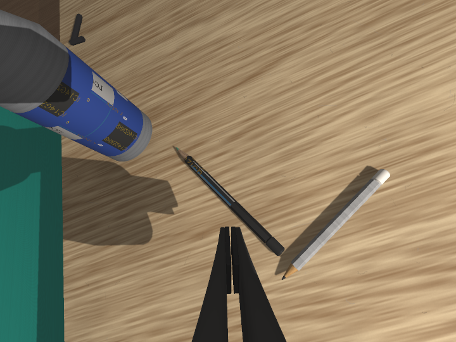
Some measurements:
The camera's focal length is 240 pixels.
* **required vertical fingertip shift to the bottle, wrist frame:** 8 cm up
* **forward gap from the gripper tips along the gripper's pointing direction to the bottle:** 5 cm
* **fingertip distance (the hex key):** 36 cm
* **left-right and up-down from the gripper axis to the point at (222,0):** 0 cm to the left, then 18 cm up
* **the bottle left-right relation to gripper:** left
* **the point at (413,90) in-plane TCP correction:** 14 cm to the right, then 8 cm up
